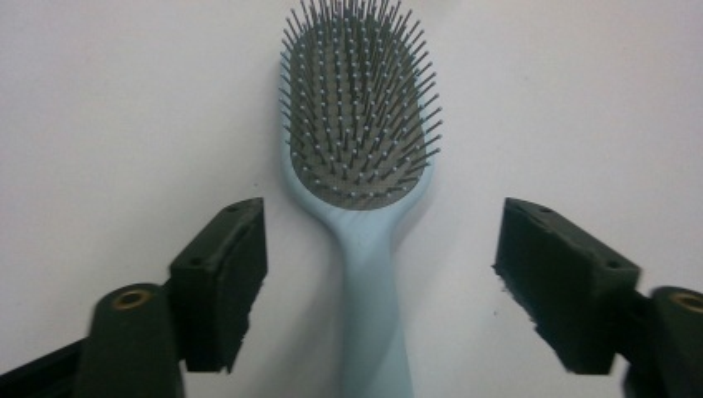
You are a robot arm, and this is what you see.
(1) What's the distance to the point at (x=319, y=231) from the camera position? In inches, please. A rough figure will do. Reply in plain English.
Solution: It's roughly 7 inches from the lens.
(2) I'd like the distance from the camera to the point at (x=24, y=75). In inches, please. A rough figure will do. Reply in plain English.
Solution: 8 inches from the camera.
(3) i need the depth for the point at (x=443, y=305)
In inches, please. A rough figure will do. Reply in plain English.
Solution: 6 inches, roughly.
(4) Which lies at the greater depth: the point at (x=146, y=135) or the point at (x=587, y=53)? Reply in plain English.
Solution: Looks like the point at (x=587, y=53).
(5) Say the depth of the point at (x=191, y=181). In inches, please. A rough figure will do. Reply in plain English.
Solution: About 7 inches from the camera.
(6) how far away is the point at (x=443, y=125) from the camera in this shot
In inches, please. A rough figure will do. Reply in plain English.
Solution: Its depth is about 8 inches.
